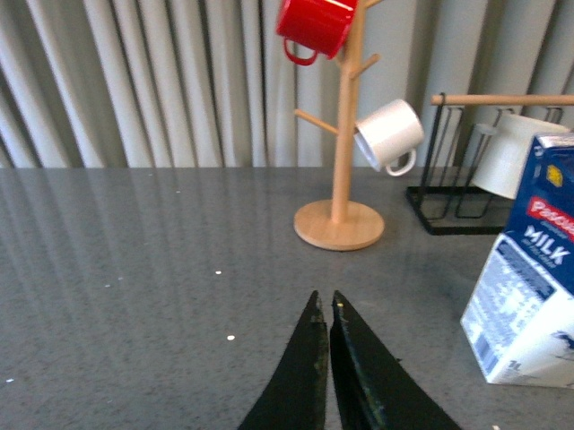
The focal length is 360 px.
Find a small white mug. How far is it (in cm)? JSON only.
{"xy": [389, 134], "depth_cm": 42.7}
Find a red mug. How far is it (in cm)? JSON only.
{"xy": [314, 27], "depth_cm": 35.4}
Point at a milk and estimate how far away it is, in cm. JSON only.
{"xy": [531, 268], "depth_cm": 26.7}
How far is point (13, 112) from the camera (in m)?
0.662
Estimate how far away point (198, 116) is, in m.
0.657
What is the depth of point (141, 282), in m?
0.414
